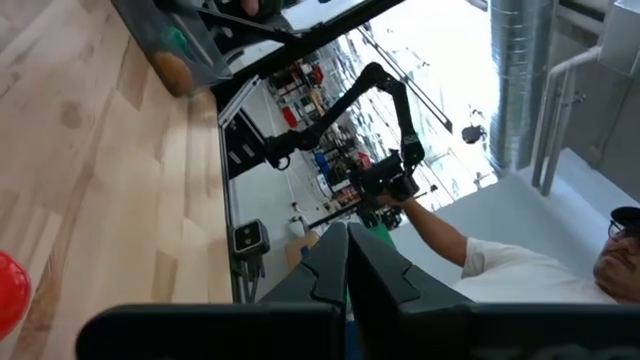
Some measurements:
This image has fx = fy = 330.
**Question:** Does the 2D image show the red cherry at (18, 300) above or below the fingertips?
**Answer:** below

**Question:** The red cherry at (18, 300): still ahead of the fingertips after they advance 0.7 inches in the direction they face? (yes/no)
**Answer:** yes

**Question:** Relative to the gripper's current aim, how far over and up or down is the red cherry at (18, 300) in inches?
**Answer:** left by 6.6 inches / down by 2.3 inches

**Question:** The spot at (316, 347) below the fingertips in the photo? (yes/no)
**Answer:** yes

